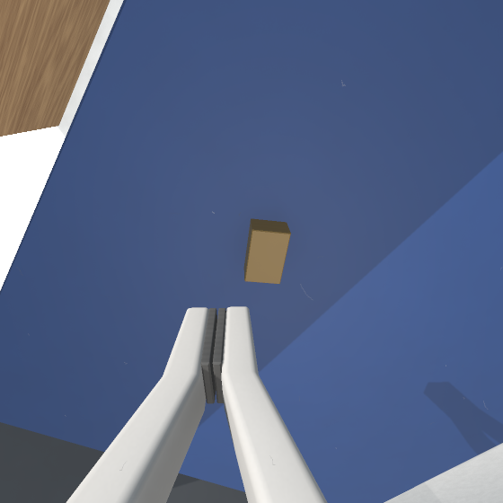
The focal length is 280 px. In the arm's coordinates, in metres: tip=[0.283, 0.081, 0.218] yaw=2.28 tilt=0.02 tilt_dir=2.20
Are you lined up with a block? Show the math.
Block: pixel (266, 251)
Going straight down, the gripper lands at: (228, 201)
Error right in the image ~ 0.027 m
Error up in the image ~ -0.031 m
Image right, in the arm's axes = (cos(yaw), sin(yaw)) = (cos(2.28), sin(2.28)) = (-0.651, 0.759)
Image up, in the arm's axes = (-sin(yaw), cos(yaw)) = (-0.759, -0.651)
Move = error right * image right + error up * image up = 0.027 * (-0.651, 0.759) + (-0.031) * (-0.759, -0.651) = (0.006, 0.041) m
New position = tip + move = (0.283, 0.081) + (0.006, 0.041) = (0.289, 0.122) m
Distance to move = sqrt(0.006**2 + 0.041**2) = 0.041 m
Lined up (within 0.02 m)? 0.041 >= 0.02, so no
